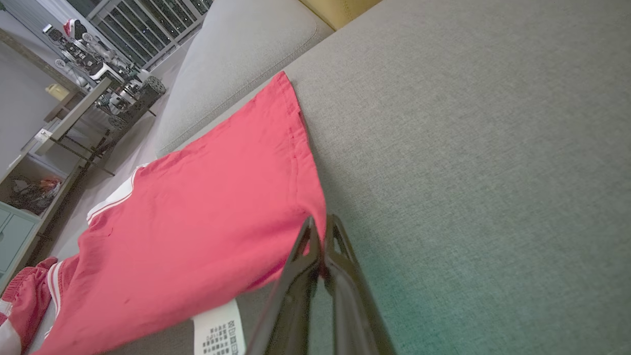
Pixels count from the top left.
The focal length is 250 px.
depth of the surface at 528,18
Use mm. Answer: About 215 millimetres from the camera.
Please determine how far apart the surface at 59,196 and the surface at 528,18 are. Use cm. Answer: Best guess: 295.7 centimetres.
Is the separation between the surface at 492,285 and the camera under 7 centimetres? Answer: no
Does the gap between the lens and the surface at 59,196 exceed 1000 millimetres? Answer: yes
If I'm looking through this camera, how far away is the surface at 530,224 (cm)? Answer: Maybe 13.2 centimetres.
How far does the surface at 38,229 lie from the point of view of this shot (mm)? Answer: I'd say 1774 millimetres.
